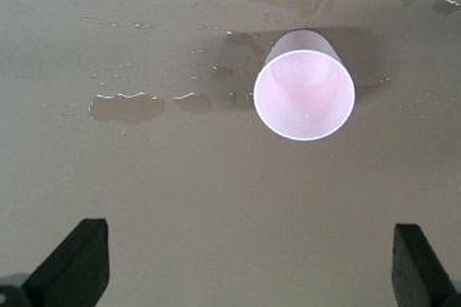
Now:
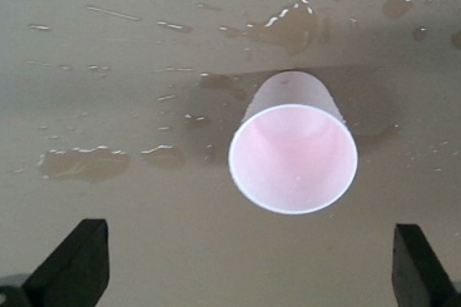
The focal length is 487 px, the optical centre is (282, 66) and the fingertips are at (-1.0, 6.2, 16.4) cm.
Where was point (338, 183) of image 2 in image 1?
[340, 116]
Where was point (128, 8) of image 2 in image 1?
out of view
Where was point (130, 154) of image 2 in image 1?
[165, 100]
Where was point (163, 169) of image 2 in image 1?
[192, 113]
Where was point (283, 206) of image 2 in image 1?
[294, 134]
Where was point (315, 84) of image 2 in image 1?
[321, 40]
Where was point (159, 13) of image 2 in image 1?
out of view
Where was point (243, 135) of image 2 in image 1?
[264, 76]
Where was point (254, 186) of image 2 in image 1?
[272, 118]
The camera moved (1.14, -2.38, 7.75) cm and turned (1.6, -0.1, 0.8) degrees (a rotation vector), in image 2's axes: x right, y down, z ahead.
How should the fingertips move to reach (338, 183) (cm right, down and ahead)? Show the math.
Match in image 1: (340, 116)
Lens distortion: small
Corrected for the turn = (340, 116) rotated by (-1.6, 0.1, -0.8) degrees = (342, 129)
Disparity in y = 129 − 183 = -54 px
Pixels from centre = 129 − 66 = 63 px
Depth = (focal length × move down − pixels from centre × move ahead) / disparity = (487 × (-2.38) − 63 × 7.75) / (-54) = (-1159.06 − 488.25) / (-54) = -1647.31 / (-54) = 30.5 cm
Right of the camera = (x − centre x) × depth / focal length = (338 − 282) × 30.5 / 487 = 3.5 cm
Down from the camera = (y − centre y) × depth / focal length = (183 − 66) × 30.5 / 487 = 7.3 cm
From the fingertips = (right, down, depth) − fingertips = (3.5, 7.3, 30.5) − (-1.0, 6.2, 16.4) = (4.5, 1.1, 14.1) cm
If I closed now, would that point be between the fingertips? no
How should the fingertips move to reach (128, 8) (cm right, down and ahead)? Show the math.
Match in image 1: out of view, so can't triangulate
Depth ≈ 34.5 cm
Right of the camera = (x − centre x) × depth / focal length = (128 − 282) × 34.5 / 487 = -10.9 cm
Down from the camera = (y − centre y) × depth / focal length = (8 − 66) × 34.5 / 487 = -4.1 cm
From the fingertips = (right, down, depth) − fingertips = (-10.9, -4.1, 34.5) − (-1.0, 6.2, 16.4) = (-9.9, -10.3, 18.1) cm
If I closed now, would that point be between the fingertips? no
